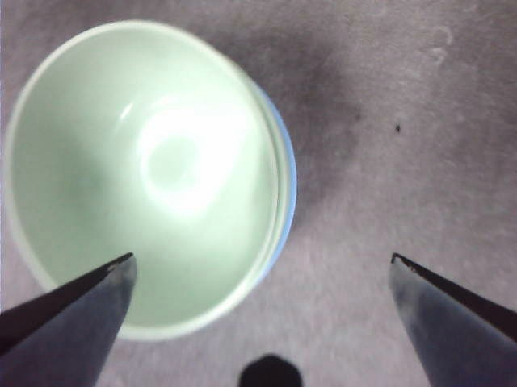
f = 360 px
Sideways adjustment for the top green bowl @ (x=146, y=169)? 76mm to the left
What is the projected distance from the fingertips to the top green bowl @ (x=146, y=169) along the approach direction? 109mm
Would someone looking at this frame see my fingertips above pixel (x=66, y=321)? yes
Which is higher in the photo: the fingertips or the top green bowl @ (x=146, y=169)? the top green bowl @ (x=146, y=169)
